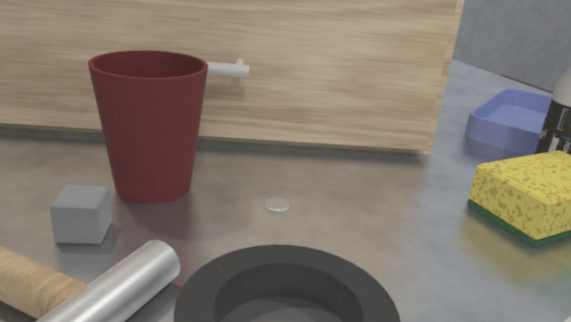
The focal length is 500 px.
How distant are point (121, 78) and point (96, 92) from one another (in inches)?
1.29

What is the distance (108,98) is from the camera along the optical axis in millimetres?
340

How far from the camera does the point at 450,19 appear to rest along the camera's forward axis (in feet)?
1.48

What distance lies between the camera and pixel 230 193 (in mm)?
406

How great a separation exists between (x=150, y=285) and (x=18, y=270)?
0.219 ft

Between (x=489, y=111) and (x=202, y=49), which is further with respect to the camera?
(x=489, y=111)

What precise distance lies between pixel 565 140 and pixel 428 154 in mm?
126

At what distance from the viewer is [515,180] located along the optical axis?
382mm

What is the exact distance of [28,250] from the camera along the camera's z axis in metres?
0.32

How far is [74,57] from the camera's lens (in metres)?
0.45

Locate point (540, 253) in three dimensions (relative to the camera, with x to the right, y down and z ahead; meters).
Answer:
(0.187, 0.068, 0.361)

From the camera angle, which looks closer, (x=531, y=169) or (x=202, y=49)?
(x=531, y=169)

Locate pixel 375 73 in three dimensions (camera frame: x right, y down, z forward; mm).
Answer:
(85, -83, 470)

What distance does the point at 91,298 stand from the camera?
0.24 meters

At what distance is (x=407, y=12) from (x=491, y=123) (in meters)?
0.18

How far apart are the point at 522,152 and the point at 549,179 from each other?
0.16 m

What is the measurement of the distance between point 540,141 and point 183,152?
0.34 meters

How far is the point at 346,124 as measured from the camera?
0.49 metres

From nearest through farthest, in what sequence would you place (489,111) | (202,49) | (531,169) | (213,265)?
1. (213,265)
2. (531,169)
3. (202,49)
4. (489,111)

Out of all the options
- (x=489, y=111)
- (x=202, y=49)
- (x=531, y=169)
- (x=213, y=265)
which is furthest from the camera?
(x=489, y=111)

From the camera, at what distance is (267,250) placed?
0.30 meters

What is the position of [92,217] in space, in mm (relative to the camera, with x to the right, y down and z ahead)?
(-123, 36, 319)
